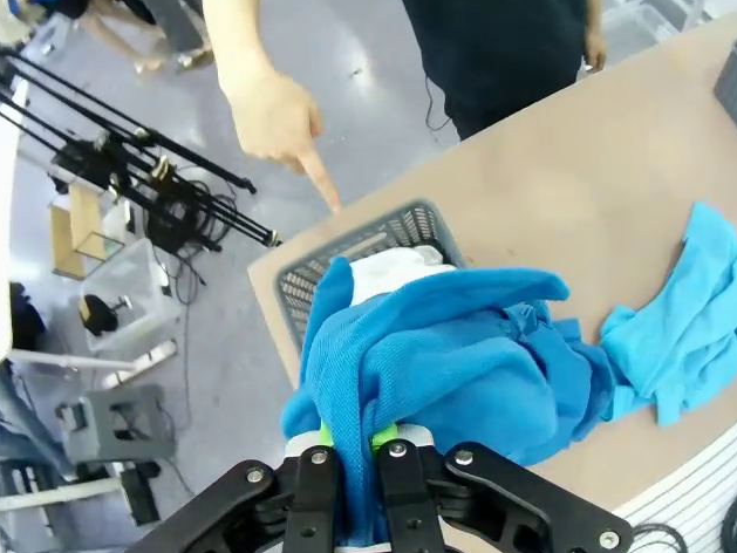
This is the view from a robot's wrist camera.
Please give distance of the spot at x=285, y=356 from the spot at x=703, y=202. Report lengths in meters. Around 0.70 meters.
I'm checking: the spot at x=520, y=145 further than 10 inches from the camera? yes
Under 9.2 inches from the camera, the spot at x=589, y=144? no
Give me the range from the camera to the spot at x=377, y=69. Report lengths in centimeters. It's about 174 centimeters away.
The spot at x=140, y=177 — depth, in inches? Roughly 42 inches.
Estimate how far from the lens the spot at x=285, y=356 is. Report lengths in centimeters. Looks like 63 centimeters.
